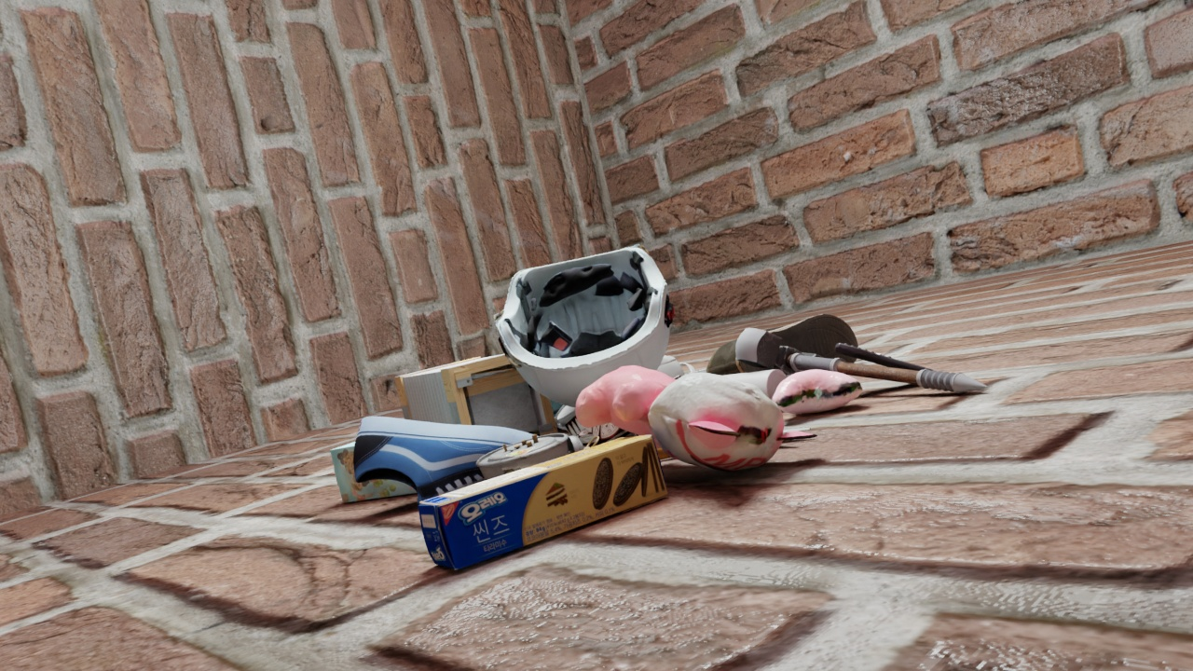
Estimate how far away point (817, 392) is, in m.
0.973
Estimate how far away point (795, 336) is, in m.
1.272
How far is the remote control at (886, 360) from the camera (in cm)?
104.2
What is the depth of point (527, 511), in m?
0.698
